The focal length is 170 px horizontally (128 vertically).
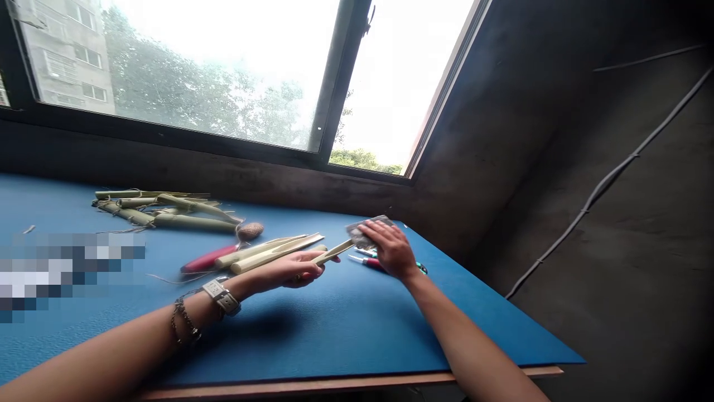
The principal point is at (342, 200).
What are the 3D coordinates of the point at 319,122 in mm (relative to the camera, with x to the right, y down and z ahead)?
(-89, -400, 673)

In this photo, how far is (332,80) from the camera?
2.029 feet

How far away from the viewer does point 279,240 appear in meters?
0.424

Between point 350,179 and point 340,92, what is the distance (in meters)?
0.418

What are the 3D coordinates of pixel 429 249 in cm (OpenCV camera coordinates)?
(27.8, 20.6, 55.6)

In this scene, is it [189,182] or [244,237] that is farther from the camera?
[189,182]

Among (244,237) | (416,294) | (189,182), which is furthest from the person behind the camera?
(189,182)

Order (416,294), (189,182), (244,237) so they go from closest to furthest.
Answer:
1. (416,294)
2. (244,237)
3. (189,182)

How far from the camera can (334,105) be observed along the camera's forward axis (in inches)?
25.58

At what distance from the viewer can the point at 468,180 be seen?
820 mm

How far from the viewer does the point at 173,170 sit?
0.664 metres

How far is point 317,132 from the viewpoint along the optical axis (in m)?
0.694

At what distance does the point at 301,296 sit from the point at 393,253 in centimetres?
17.9

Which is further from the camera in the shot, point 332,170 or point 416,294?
point 332,170

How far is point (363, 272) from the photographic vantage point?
1.232 ft

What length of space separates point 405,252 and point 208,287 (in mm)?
285

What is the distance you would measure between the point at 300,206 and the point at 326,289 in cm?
54.1

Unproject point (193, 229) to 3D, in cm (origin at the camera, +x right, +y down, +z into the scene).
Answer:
(-34.7, 8.8, 40.6)

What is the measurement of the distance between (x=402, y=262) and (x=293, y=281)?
0.176 meters

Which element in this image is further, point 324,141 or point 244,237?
point 324,141

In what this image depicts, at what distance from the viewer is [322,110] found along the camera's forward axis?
25.92 inches

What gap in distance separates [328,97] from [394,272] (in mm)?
760

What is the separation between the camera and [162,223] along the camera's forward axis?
1.339 feet
